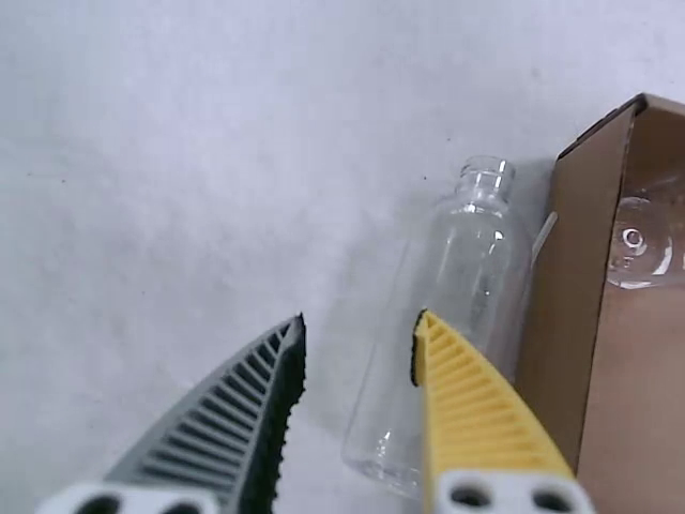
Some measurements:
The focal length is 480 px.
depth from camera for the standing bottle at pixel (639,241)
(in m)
I'd estimate 0.19 m.
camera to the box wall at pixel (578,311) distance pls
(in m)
It's 0.14 m away.
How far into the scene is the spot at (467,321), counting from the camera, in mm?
Estimated at 177 mm.
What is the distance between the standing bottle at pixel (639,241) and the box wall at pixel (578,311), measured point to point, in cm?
Straight line: 7 cm.
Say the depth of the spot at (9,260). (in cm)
It's 17 cm away.
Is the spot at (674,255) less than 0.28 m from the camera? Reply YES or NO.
YES
